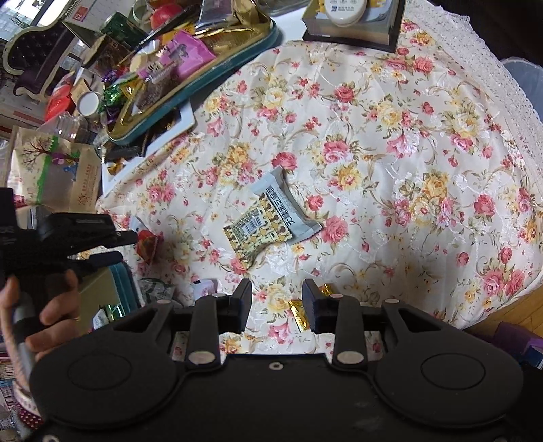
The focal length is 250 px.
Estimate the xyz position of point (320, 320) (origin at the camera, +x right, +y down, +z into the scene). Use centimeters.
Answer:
(1.7, 3.8, 9.4)

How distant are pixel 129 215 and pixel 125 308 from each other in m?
0.146

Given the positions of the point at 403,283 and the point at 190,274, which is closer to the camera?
the point at 403,283

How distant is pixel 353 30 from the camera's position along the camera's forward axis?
231 mm

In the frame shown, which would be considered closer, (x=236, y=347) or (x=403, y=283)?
(x=403, y=283)

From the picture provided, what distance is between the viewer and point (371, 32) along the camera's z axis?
221 millimetres

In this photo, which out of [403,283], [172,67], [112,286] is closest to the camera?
[403,283]

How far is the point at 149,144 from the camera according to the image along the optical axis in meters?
0.336

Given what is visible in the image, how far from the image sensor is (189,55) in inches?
10.74

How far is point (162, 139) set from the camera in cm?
32.0

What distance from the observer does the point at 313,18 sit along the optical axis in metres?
0.236

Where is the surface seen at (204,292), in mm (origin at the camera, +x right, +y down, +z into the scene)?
(-83, 78, 271)

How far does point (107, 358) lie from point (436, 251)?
0.795 feet

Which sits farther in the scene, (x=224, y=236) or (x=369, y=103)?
(x=224, y=236)

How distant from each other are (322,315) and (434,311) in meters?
0.167

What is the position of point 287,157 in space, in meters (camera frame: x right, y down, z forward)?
(0.010, -0.071, 0.264)

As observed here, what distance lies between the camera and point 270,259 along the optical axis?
0.260 m

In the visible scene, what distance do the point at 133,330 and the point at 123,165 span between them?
1.289ft

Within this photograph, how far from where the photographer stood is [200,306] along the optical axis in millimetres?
86

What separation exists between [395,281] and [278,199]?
0.438 ft

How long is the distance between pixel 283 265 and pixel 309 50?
26.0 cm

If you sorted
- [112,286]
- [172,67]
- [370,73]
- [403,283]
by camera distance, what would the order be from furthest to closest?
[112,286] → [172,67] → [370,73] → [403,283]

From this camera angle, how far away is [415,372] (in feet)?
0.151
